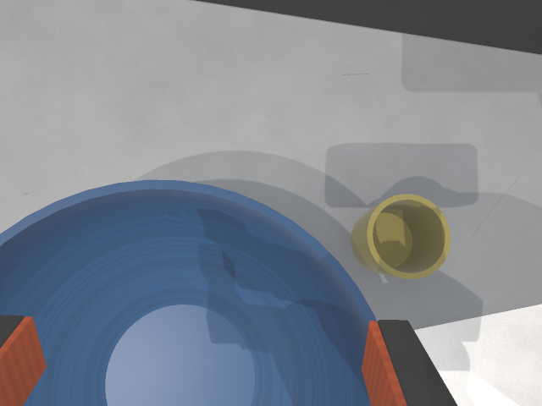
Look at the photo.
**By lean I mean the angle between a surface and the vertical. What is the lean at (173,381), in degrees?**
90

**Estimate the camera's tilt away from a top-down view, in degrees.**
9

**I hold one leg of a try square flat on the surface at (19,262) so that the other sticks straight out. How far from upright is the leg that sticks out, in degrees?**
74

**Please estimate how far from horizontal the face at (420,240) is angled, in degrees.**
87

